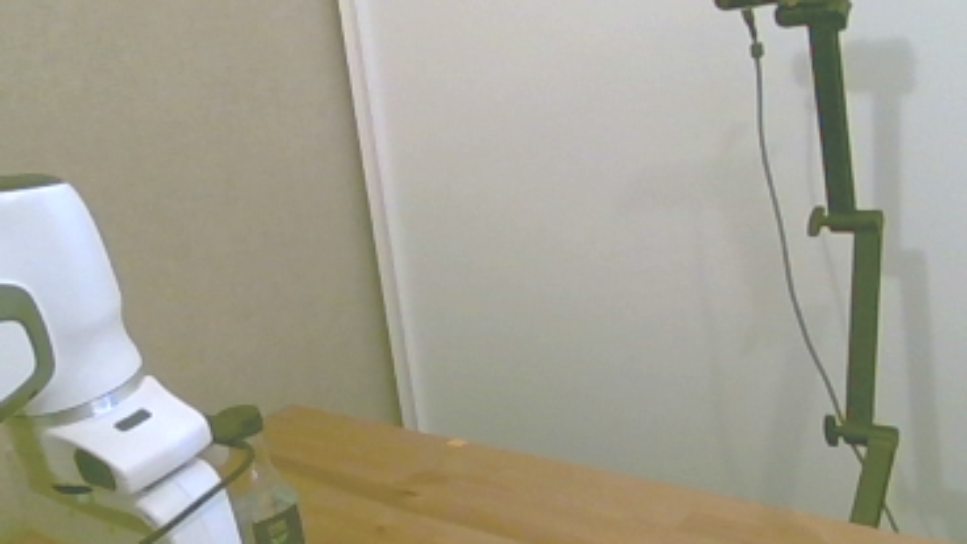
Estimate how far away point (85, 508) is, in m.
0.648
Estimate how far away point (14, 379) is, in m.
0.538
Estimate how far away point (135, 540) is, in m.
0.620
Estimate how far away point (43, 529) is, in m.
0.702
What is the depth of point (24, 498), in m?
0.701
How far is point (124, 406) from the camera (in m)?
0.607
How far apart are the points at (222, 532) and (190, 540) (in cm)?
2.2
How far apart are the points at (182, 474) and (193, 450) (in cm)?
1.5
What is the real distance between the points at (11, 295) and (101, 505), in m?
0.164
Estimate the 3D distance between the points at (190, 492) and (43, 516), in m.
0.167
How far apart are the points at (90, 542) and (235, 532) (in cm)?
11.9
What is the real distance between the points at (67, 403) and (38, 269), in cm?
8.1
